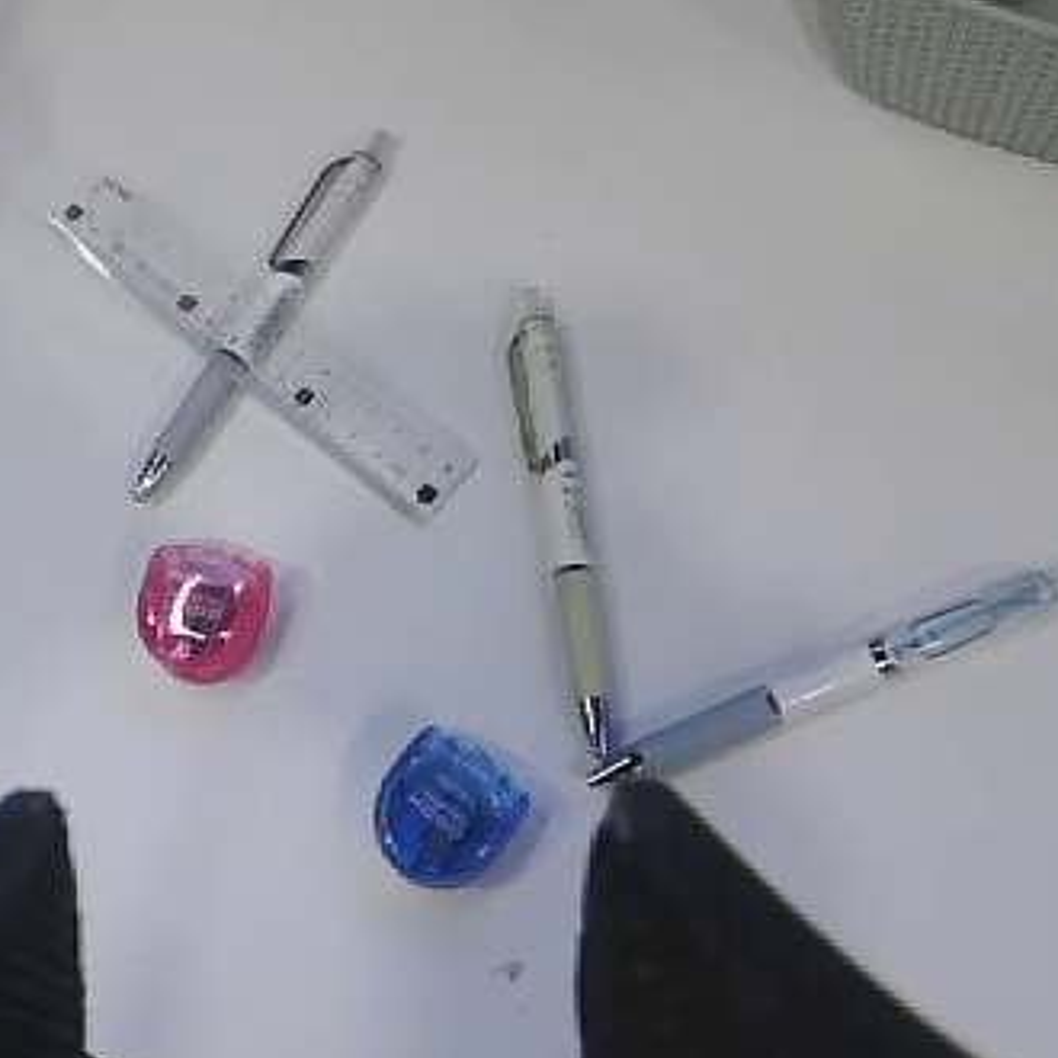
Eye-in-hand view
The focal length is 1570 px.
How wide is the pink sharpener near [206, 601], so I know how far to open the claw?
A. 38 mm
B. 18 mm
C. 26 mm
A
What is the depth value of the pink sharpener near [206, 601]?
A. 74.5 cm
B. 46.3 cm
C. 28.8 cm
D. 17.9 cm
B
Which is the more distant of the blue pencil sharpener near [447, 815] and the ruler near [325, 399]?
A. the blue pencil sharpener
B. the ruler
B
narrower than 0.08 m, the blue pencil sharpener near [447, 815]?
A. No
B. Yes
B
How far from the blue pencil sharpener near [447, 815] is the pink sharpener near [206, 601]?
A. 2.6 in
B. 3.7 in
B
